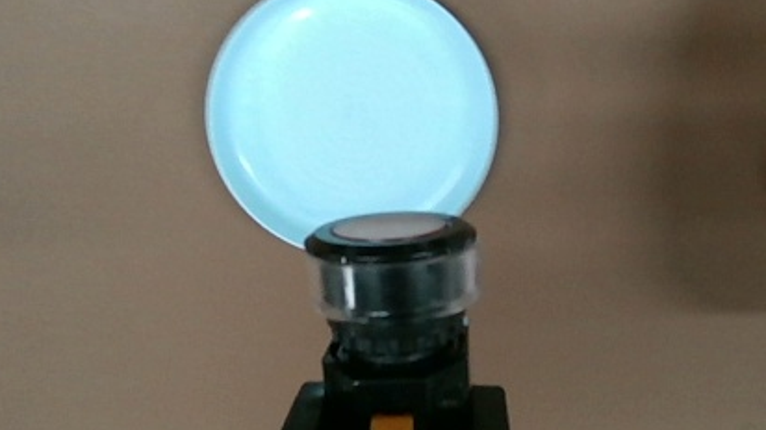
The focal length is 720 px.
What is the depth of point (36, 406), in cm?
51.8
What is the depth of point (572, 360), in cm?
53.9
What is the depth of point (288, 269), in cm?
50.6
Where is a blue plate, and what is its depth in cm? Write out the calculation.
Location: (351, 104)
Edges: (208, 131), (488, 75)
Span in the image = √((488 - 208)² + (131 - 75)²) = 286 px
Physical span ≈ 18.4 cm
Depth = focal length × physical span / span in the image = 720 × 18.4 / 286 = 46.3 cm
